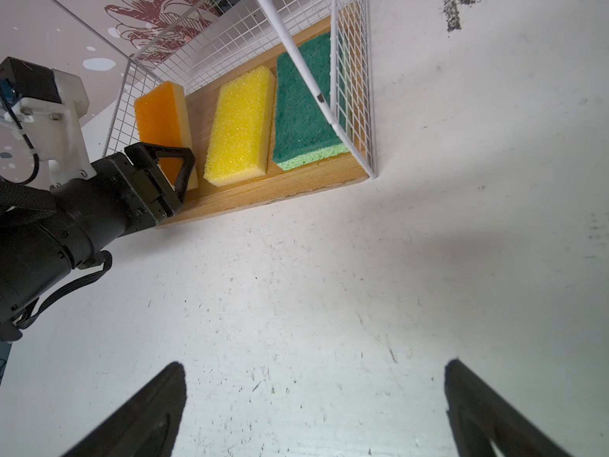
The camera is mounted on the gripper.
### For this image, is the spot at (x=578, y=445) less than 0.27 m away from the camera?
yes

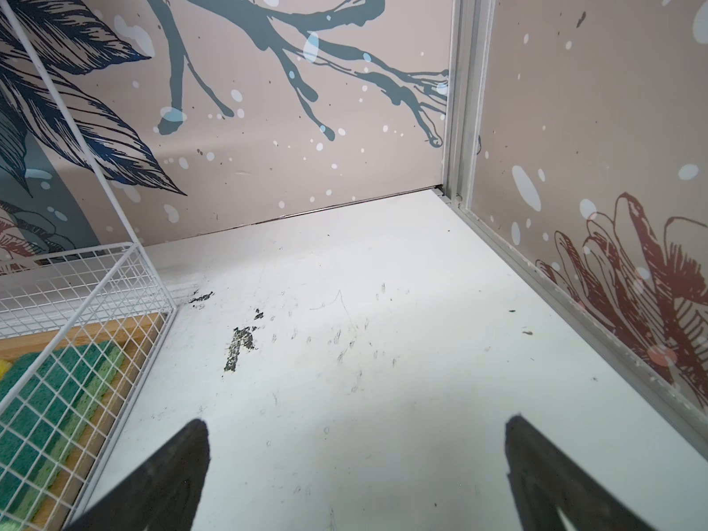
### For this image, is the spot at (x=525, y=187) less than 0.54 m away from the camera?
yes

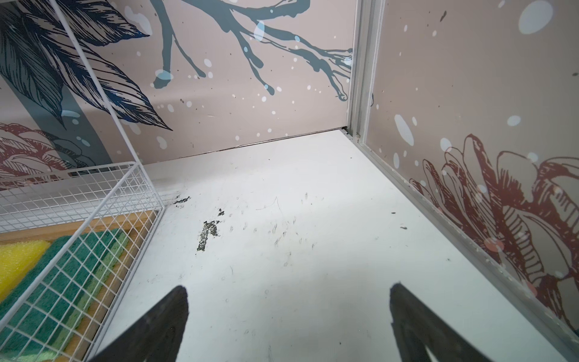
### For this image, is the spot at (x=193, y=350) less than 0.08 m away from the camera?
no

